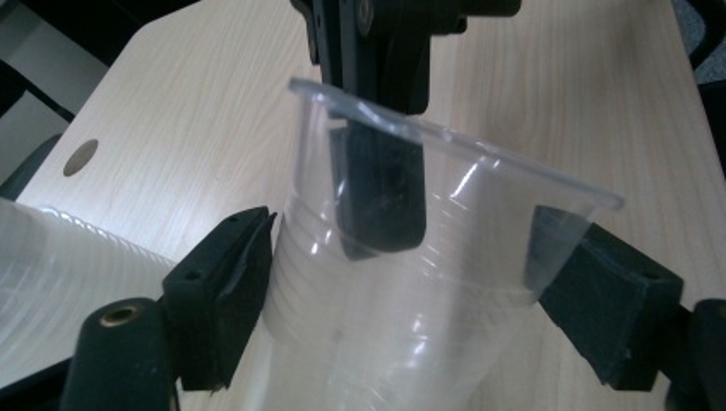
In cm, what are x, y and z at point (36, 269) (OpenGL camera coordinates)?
(-11.6, -2.3, -13.1)

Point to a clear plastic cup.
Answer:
(403,300)

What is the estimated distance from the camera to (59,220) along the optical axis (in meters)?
0.147

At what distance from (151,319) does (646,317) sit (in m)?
0.086

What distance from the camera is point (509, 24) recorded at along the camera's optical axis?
0.230 m

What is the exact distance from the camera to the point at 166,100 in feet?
1.248

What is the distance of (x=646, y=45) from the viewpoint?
183 mm

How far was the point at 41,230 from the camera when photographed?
0.451 feet

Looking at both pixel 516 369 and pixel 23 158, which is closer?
pixel 516 369

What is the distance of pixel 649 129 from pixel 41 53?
5.690ft

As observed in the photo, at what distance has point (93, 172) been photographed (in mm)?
369

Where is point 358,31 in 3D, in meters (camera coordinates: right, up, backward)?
(-0.001, 0.038, -0.081)

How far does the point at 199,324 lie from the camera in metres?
0.065

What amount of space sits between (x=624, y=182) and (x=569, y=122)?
0.132 feet

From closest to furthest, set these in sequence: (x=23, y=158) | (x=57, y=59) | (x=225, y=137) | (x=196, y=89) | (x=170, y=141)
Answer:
(x=225, y=137), (x=170, y=141), (x=196, y=89), (x=23, y=158), (x=57, y=59)

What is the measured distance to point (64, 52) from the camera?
4.361ft

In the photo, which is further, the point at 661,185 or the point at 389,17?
the point at 661,185

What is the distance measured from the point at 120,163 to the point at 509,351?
0.370 metres
